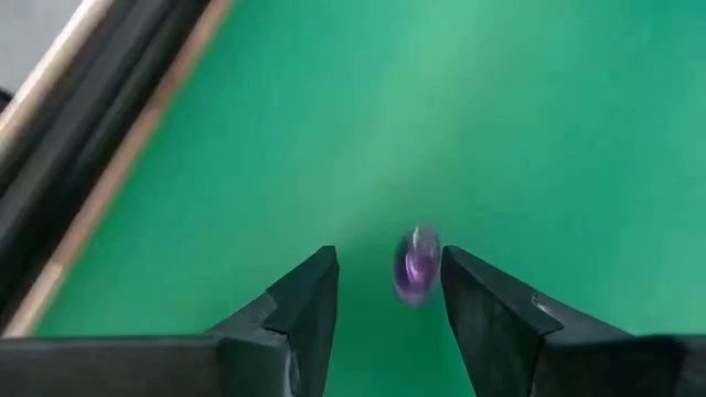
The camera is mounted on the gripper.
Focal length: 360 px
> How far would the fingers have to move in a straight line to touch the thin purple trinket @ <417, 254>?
Roughly 1.0cm.
